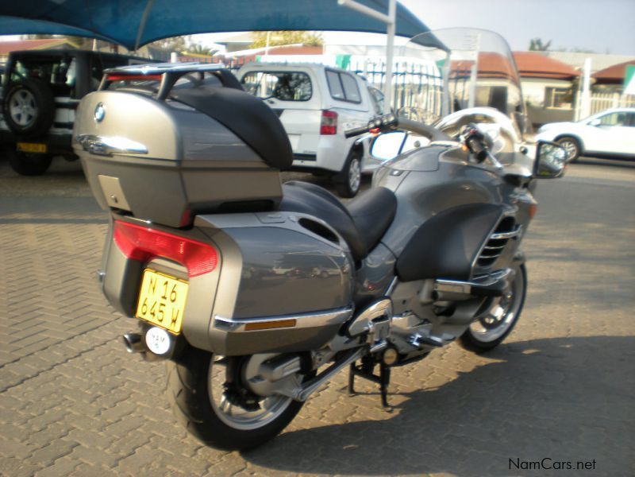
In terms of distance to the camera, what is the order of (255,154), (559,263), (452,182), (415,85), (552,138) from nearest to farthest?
(255,154) < (452,182) < (559,263) < (415,85) < (552,138)

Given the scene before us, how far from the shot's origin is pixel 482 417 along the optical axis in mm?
3830

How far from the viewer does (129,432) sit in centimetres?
354

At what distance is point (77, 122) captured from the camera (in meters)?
2.96

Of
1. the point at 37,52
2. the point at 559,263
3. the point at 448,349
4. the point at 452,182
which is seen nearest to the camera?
the point at 452,182

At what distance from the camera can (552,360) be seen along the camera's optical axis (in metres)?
4.71

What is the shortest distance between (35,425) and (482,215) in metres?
2.60

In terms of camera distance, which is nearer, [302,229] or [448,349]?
[302,229]

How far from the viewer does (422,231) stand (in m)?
3.77

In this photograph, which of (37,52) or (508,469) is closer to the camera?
(508,469)

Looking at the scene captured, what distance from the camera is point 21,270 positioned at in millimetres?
6375

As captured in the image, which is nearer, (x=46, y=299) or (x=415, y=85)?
(x=46, y=299)

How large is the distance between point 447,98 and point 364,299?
3888mm

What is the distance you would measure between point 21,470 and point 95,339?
1.66 metres

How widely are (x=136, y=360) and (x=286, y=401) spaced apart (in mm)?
1459

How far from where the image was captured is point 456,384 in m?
4.27

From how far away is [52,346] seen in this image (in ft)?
15.2

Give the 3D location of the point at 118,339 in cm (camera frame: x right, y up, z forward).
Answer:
(-133, -67, 480)

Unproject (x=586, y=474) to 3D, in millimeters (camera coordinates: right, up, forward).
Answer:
(1237, -1081, 3289)

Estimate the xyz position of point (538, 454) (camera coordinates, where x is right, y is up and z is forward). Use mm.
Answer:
(1065, -1038, 3451)

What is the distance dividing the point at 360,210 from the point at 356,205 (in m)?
0.05

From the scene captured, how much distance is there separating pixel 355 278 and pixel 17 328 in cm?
275

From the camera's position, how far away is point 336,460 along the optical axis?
3.32m
